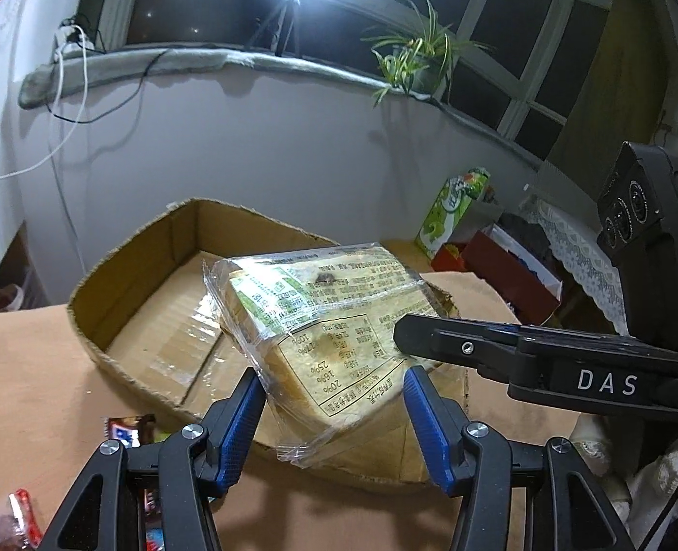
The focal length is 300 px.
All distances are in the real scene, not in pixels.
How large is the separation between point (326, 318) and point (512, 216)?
3.580 ft

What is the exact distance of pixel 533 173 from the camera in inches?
36.60

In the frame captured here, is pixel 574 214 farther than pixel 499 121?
No

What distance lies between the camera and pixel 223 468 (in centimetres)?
6.1

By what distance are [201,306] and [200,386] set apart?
73 millimetres

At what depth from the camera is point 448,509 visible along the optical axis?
0.162 m

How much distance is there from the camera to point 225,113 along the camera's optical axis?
0.476 metres

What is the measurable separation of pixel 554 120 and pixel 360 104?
68.82 inches

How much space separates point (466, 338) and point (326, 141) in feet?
1.937

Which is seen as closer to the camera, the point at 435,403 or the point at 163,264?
the point at 435,403

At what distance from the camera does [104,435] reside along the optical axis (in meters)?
0.129

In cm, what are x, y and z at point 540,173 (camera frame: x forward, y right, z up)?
(89.4, 75.9, 39.8)

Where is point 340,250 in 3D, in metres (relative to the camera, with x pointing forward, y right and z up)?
(0.163, 0.001, 0.014)

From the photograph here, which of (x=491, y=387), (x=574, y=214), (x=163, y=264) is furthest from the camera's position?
(x=574, y=214)

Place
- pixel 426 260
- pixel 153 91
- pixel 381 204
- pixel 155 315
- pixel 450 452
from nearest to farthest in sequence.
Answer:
pixel 450 452
pixel 155 315
pixel 153 91
pixel 381 204
pixel 426 260

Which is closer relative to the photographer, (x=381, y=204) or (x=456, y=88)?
(x=381, y=204)

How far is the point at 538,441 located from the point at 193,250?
409mm

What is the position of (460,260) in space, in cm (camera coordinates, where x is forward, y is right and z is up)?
(79.3, 34.1, 4.5)

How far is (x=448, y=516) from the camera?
157 mm

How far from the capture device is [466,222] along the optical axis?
0.808 m

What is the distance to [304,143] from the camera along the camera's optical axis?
0.588 meters

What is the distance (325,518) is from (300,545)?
25 millimetres

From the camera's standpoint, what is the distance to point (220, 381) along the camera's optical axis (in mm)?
191
